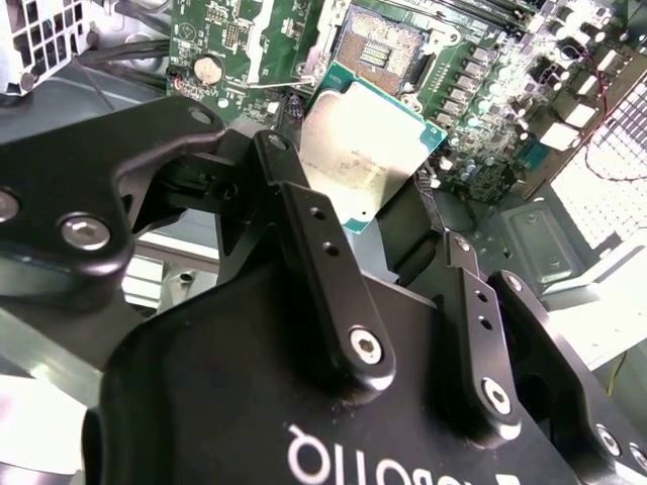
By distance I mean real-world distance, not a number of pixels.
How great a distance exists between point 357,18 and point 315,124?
0.174 meters

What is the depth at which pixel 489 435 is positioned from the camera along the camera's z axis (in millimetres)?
71

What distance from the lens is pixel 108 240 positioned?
0.210ft

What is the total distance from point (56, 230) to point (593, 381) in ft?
0.407

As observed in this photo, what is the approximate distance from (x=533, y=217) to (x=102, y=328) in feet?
1.020

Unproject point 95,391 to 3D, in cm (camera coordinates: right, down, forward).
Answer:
(-3.5, 2.3, 6.2)

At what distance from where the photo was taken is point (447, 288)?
0.107 meters

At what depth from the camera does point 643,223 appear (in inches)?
9.28

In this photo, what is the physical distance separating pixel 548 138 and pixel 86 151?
12.41 inches

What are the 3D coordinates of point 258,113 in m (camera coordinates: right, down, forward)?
(-0.051, -0.103, 0.323)

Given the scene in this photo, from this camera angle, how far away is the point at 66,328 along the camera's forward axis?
62 millimetres

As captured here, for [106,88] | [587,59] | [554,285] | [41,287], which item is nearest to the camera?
[41,287]

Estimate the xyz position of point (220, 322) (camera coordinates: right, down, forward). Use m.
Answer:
(-0.017, 0.014, 0.067)

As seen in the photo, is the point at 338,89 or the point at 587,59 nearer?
the point at 338,89

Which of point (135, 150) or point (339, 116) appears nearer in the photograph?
point (135, 150)

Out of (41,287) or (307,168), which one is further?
(307,168)

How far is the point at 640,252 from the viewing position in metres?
0.235

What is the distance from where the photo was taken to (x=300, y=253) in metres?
0.080

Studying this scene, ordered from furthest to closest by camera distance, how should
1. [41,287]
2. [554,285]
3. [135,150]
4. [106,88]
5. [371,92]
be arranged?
[106,88] > [554,285] > [371,92] > [135,150] > [41,287]

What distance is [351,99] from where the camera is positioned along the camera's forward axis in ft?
0.437

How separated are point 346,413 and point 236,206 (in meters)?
0.069

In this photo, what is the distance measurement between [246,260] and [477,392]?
0.060 meters

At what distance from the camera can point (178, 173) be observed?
0.105 m
